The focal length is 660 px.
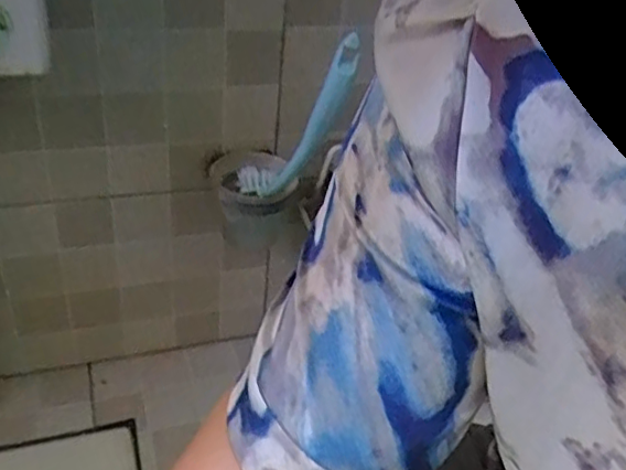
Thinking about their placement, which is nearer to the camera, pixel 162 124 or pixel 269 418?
pixel 269 418

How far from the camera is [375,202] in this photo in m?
0.225

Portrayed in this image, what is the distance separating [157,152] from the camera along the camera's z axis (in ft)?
2.712

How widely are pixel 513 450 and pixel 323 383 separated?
7.4 cm

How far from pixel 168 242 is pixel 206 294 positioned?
0.378 ft

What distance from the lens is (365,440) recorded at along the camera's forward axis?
0.716 ft

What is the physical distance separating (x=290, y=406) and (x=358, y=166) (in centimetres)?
8.7

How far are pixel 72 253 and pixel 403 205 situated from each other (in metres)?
0.739

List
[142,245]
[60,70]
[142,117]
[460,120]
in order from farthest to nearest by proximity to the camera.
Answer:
[142,245] > [142,117] > [60,70] > [460,120]

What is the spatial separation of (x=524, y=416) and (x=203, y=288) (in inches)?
30.84

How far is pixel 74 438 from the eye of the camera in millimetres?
915

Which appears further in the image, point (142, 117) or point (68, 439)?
point (68, 439)

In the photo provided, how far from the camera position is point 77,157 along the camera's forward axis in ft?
2.718

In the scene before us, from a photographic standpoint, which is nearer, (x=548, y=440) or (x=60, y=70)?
(x=548, y=440)

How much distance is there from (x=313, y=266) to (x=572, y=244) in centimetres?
8.8

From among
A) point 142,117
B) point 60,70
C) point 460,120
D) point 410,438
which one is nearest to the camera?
point 460,120

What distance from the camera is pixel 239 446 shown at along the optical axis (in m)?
0.234

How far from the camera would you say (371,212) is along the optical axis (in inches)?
8.89

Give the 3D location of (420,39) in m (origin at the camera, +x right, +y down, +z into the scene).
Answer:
(0.035, -0.063, 0.212)

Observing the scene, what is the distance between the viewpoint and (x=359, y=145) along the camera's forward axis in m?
0.238

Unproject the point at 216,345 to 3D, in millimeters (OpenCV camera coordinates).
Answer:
(-152, 175, 1040)

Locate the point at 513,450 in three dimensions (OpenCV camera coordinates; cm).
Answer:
(7.1, 7.7, 23.5)

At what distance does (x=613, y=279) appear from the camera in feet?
0.683
